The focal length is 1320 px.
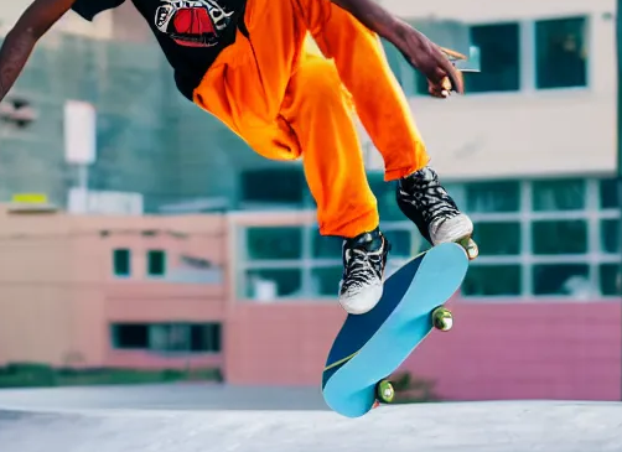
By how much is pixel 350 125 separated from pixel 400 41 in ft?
1.70

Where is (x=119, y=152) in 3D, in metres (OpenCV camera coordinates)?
(-1.88, -0.72, 12.95)

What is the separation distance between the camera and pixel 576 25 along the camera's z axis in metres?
12.7

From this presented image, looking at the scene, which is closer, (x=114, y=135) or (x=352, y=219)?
(x=352, y=219)

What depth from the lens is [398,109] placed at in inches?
192

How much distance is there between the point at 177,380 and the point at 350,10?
8.82 m

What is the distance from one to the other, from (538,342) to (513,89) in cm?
244

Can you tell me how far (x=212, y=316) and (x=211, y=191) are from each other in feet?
4.05

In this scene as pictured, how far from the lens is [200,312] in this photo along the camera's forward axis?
13.0m

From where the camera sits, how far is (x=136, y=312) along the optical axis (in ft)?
42.5

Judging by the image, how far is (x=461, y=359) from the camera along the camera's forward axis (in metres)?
12.7

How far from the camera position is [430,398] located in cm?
1265

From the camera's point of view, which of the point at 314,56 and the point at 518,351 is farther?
the point at 518,351

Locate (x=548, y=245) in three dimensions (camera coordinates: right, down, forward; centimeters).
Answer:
(225, 19, 1262)

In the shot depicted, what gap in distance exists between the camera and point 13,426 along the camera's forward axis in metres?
7.76

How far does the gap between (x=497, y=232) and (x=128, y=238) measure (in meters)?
3.58

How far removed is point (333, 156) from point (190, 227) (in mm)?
8234

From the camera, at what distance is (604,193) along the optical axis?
12.6 m

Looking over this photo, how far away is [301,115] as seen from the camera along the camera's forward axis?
16.0ft

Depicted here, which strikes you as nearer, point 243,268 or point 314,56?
point 314,56

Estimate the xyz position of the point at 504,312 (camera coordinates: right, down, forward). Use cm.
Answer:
(185, 83, 1264)
